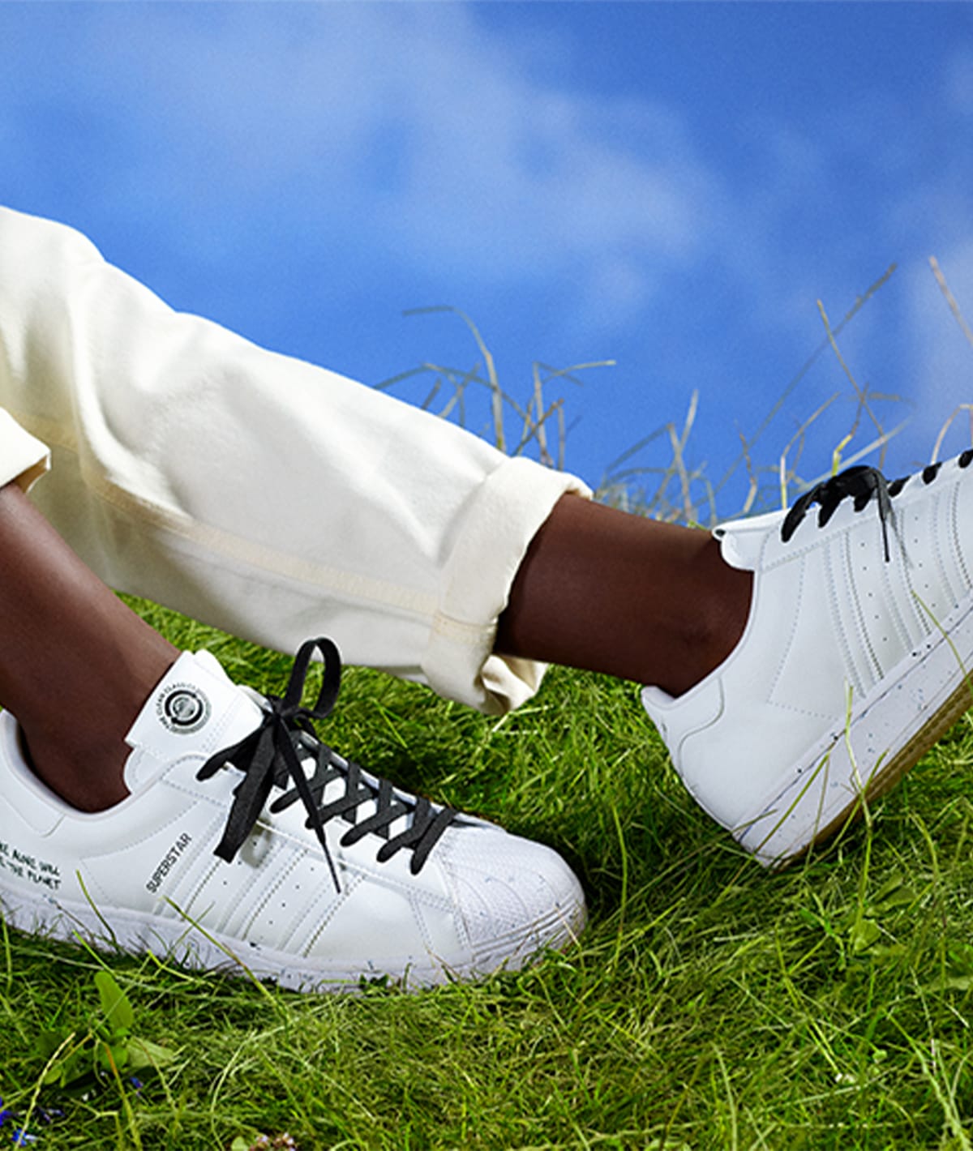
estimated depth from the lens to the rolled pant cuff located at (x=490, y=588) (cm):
94
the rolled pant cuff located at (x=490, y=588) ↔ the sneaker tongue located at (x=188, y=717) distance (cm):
16
